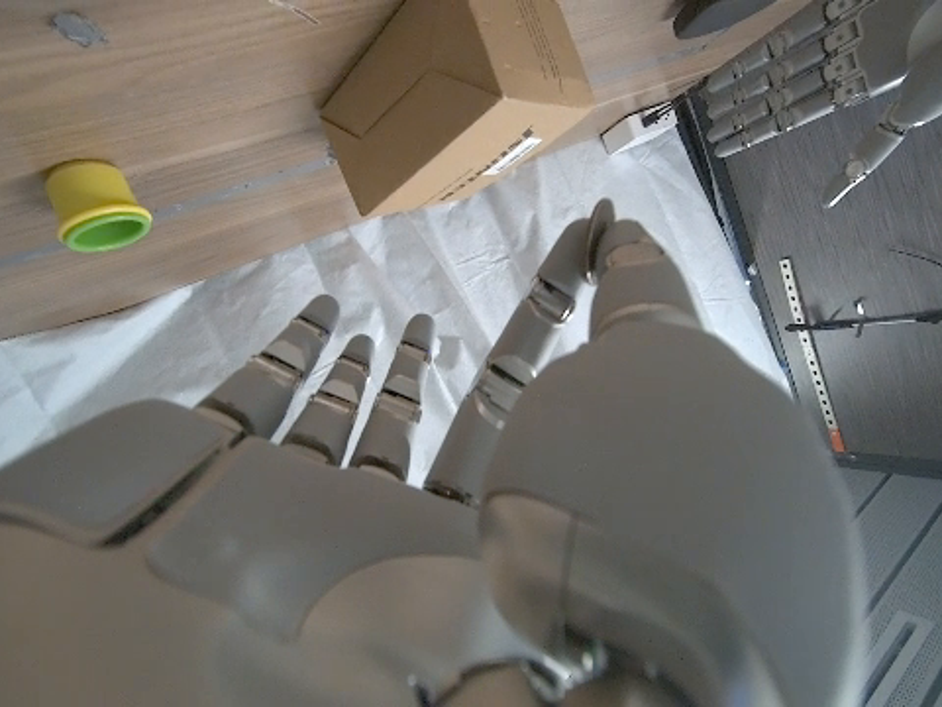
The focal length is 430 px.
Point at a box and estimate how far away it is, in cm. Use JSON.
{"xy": [462, 95], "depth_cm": 26.7}
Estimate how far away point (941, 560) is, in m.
1.44
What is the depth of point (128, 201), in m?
0.29
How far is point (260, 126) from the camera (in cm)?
33.1
